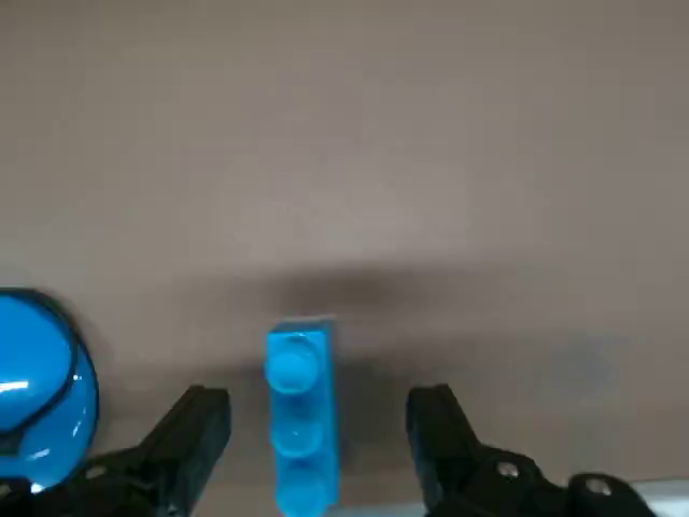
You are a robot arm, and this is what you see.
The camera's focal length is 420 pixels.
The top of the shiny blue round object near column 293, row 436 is 5 cm above the table.
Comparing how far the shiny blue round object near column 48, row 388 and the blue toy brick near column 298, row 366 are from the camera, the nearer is the blue toy brick.
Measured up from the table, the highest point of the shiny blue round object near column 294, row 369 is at 5 cm.
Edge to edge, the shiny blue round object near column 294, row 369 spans 3 cm.
